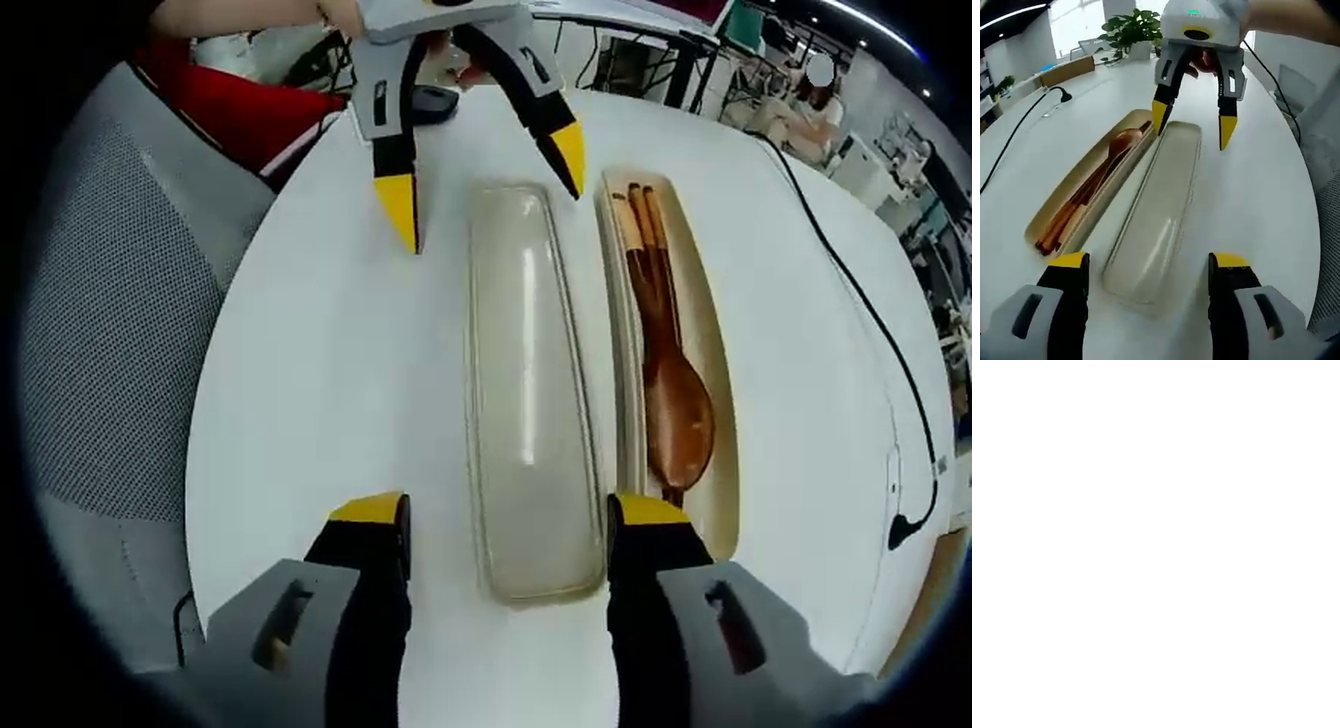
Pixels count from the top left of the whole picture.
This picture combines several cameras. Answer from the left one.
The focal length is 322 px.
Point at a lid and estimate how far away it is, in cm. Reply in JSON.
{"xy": [524, 379], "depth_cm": 14.7}
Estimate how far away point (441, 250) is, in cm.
17.8
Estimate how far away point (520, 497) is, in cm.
12.7
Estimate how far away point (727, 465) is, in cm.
11.1
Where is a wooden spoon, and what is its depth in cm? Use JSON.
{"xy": [679, 409], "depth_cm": 12.4}
